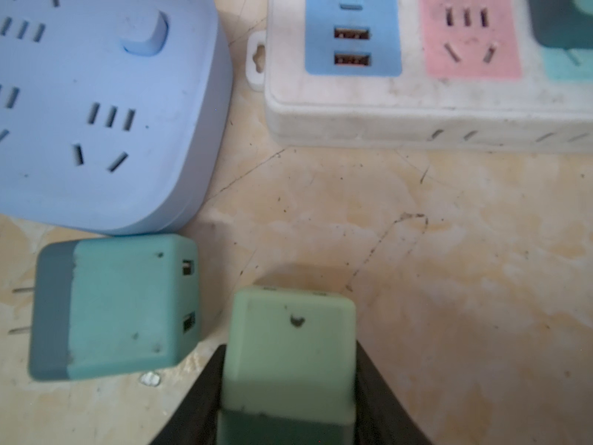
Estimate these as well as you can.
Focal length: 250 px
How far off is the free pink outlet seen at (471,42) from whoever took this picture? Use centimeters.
About 9.1 cm

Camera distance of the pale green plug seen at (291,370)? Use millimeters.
About 75 mm

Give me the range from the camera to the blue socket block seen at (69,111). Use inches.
About 3.1 in

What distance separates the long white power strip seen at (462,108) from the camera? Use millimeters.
About 88 mm

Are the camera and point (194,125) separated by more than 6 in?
No

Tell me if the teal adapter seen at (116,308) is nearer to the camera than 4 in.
Yes

